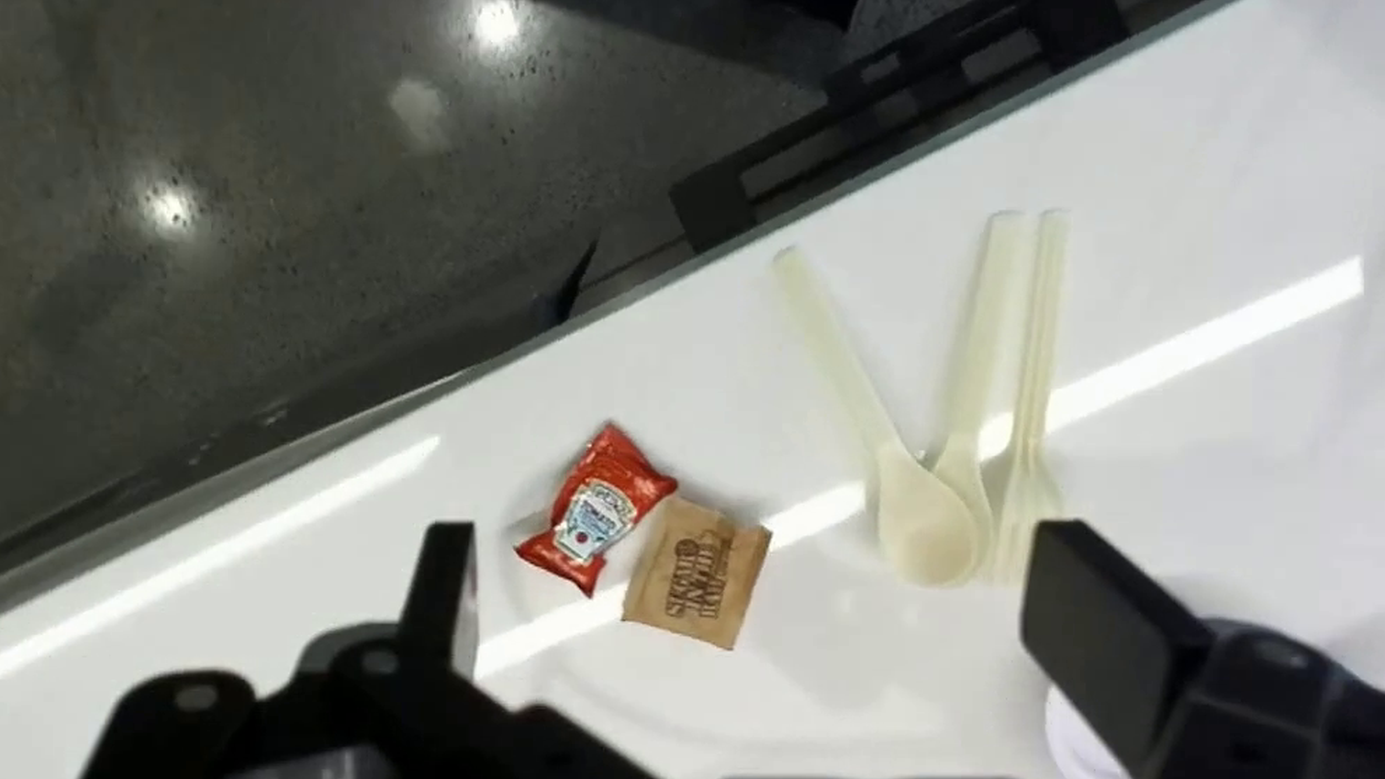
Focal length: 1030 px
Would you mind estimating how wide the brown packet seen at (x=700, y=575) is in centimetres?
4.7 cm
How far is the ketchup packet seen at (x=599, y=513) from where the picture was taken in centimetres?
41.5 cm
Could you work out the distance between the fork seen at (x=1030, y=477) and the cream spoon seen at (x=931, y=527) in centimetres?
4.2 cm
